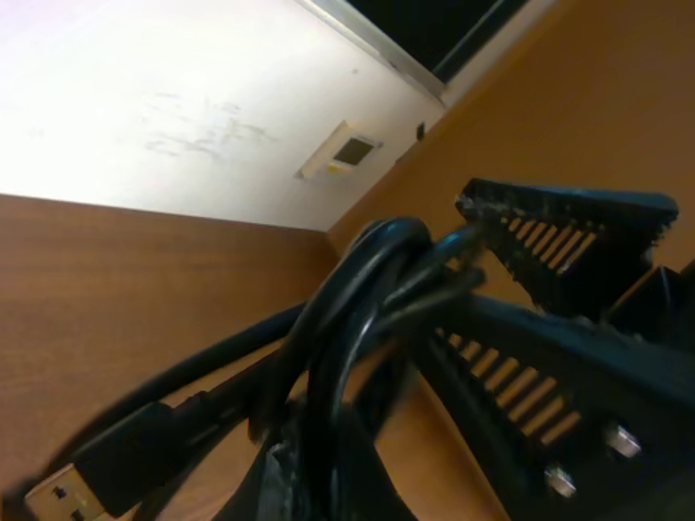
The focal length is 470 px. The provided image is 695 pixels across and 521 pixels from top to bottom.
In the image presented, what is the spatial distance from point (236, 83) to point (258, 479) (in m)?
0.604

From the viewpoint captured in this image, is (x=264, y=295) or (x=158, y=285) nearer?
(x=158, y=285)

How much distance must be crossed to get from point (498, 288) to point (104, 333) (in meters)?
0.660

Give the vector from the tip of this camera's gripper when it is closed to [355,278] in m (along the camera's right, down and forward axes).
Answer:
(0.007, -0.030, 0.008)

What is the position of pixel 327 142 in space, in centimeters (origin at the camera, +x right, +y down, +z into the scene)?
(-3.4, -20.0, 79.9)

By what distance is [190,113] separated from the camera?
593 millimetres

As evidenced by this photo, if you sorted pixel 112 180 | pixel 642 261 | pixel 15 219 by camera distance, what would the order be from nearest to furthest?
pixel 642 261
pixel 15 219
pixel 112 180

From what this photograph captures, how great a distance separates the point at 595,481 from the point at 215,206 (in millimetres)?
739

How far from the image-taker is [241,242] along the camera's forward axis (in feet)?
2.699

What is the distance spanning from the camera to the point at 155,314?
0.585 meters

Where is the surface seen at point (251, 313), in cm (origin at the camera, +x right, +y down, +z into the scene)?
(-14.9, 8.1, 71.9)

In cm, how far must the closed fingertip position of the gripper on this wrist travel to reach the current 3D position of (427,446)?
79.4

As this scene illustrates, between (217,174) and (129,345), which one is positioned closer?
(129,345)

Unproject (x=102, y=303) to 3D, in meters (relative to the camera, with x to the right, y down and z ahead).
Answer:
(-0.288, 0.050, 0.537)

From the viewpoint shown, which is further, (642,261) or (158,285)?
(158,285)

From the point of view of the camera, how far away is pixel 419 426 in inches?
33.16

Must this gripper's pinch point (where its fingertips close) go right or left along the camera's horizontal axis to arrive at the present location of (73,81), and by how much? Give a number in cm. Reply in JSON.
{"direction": "left", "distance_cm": 28.0}

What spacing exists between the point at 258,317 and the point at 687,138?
71.8 cm

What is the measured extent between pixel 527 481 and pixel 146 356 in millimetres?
499

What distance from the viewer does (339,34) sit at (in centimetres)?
62.2

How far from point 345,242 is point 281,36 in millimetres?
550

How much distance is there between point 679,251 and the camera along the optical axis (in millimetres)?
743

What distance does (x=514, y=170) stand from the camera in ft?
2.890

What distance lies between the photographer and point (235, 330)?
0.667 meters

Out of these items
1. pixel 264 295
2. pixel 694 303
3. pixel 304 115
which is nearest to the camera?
pixel 694 303

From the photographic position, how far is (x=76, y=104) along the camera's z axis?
49.6cm

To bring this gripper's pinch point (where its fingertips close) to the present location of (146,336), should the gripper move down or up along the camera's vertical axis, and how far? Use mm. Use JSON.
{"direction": "down", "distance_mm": 57}
